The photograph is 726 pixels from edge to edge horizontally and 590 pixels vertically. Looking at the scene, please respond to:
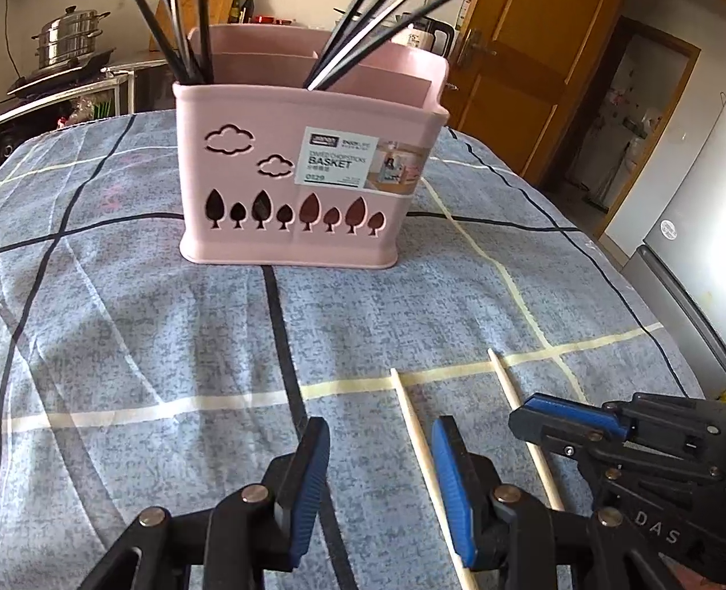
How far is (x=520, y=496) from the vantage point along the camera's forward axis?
0.226 feet

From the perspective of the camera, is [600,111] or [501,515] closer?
[501,515]

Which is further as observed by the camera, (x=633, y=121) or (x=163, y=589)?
(x=633, y=121)

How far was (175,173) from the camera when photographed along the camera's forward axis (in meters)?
0.27

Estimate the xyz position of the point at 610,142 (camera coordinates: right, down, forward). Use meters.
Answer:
(2.514, -1.690, 2.751)

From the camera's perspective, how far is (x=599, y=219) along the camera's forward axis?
287.8 centimetres

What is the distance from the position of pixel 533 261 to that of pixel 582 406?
17.3cm

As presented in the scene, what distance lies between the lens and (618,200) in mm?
2214

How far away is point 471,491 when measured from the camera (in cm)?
7.4

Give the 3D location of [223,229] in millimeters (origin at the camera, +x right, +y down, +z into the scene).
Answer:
(-83, -41, 197)

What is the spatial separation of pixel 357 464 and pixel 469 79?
4.922 feet

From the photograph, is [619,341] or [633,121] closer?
[619,341]

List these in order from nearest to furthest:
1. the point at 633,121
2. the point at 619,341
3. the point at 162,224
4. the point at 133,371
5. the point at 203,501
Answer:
the point at 203,501, the point at 133,371, the point at 162,224, the point at 619,341, the point at 633,121

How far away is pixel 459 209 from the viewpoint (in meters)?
0.33

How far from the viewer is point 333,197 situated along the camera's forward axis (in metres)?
0.20

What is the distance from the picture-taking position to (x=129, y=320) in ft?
0.51

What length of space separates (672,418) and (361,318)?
0.588ft

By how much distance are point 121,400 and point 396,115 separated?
0.19m

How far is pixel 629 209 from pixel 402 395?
2.94 m

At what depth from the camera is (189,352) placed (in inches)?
5.98

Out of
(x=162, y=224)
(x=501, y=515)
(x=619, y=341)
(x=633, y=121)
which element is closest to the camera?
(x=501, y=515)

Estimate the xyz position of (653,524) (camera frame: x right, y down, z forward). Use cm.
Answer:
(9.8, 7.3, 6.8)

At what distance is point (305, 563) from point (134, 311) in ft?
0.49
